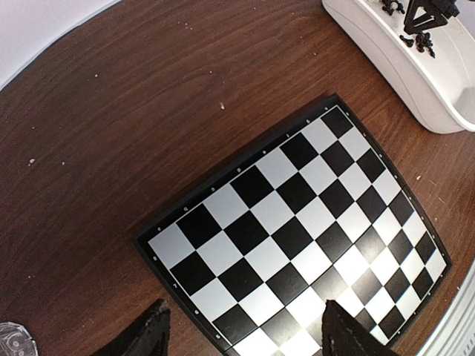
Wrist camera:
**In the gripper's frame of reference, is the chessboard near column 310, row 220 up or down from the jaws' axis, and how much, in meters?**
0.042 m down

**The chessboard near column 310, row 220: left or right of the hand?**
right

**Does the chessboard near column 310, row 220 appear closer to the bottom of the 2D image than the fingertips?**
no

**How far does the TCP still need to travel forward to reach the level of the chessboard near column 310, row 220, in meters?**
approx. 0.140 m

